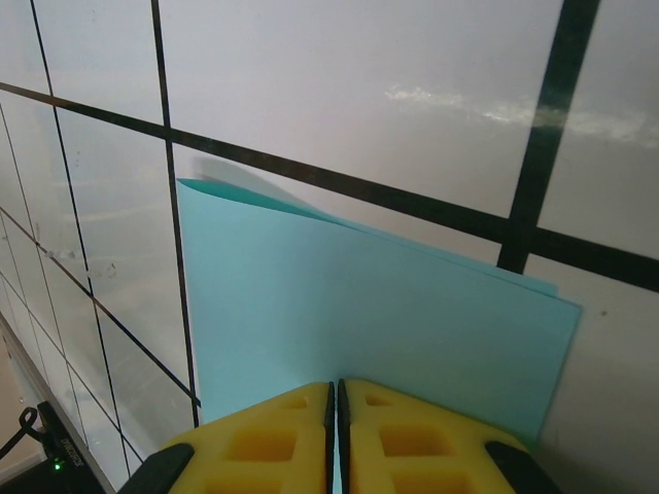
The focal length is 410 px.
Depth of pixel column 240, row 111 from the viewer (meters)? 0.092 meters
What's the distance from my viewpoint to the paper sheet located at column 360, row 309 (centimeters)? 8.3 centimeters
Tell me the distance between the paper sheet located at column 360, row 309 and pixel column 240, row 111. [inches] 2.0 inches
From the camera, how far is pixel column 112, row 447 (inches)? 11.3 inches
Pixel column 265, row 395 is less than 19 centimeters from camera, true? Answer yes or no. yes
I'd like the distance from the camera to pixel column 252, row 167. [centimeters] 9.5 centimeters
